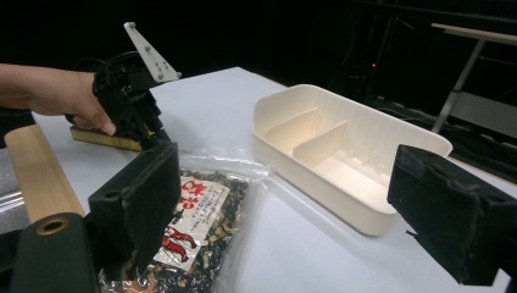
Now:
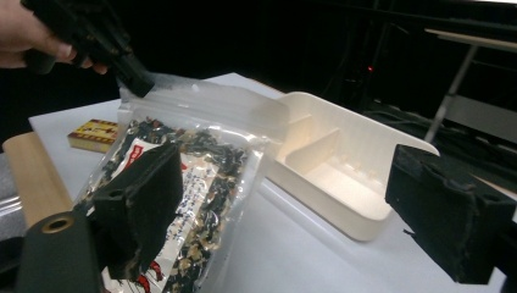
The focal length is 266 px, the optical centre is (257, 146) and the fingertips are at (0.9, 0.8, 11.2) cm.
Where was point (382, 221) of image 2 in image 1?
[393, 215]
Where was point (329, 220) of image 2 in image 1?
[339, 214]
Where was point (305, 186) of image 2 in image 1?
[313, 179]
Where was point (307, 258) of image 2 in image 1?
[317, 253]
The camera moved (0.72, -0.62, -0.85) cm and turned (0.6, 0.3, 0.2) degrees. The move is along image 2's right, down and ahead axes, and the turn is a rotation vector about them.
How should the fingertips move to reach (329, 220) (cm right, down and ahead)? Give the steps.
In image 1: (339, 214)
Lens distortion: small
Without the rotation = (339, 214) rotated by (-0.6, -0.3, -0.2) degrees = (338, 217)
Disparity in x = 338 - 329 = 9 px, too small to triangulate
Depth by eye: about 33.2 cm
Right of the camera = (x - centre x) * depth / focal length = (329 - 257) * 33.2 / 266 = 9.0 cm
Down from the camera = (y - centre y) * depth / focal length = (220 - 146) * 33.2 / 266 = 9.2 cm
From the fingertips = (right, down, depth) - fingertips = (9.0, 9.2, 33.2) - (0.9, 0.8, 11.2) = (8.1, 8.4, 22.0) cm
Would closing now pinch that exact spot? no
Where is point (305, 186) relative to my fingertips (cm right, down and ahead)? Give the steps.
In image 1: (313, 179)
Lens distortion: small
Without the rotation = (313, 179) rotated by (-0.6, -0.3, -0.2) degrees = (312, 182)
Disparity in x = 312 - 305 = 7 px, too small to triangulate
Depth by eye: about 33.7 cm
Right of the camera = (x - centre x) * depth / focal length = (305 - 257) * 33.7 / 266 = 6.1 cm
Down from the camera = (y - centre y) * depth / focal length = (186 - 146) * 33.7 / 266 = 5.1 cm
From the fingertips = (right, down, depth) - fingertips = (6.1, 5.1, 33.7) - (0.9, 0.8, 11.2) = (5.2, 4.3, 22.5) cm
Would closing now pinch that exact spot? no
